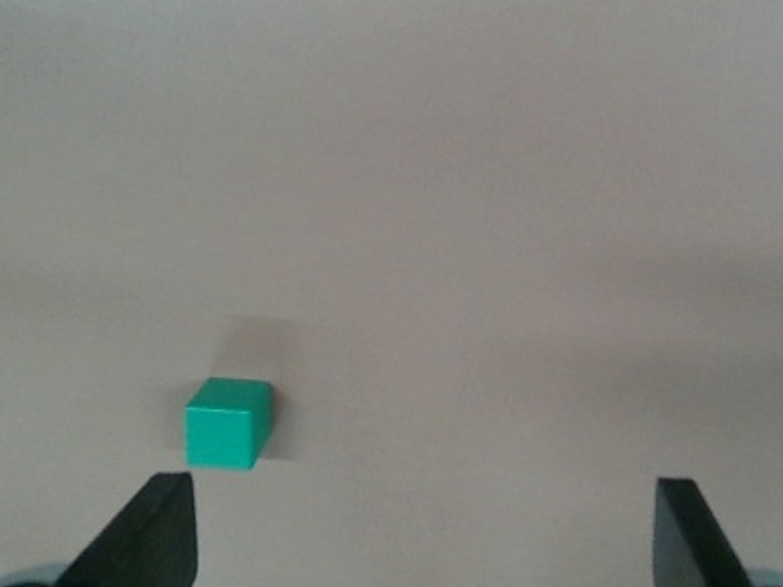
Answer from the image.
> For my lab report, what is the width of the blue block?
about 6.3 cm
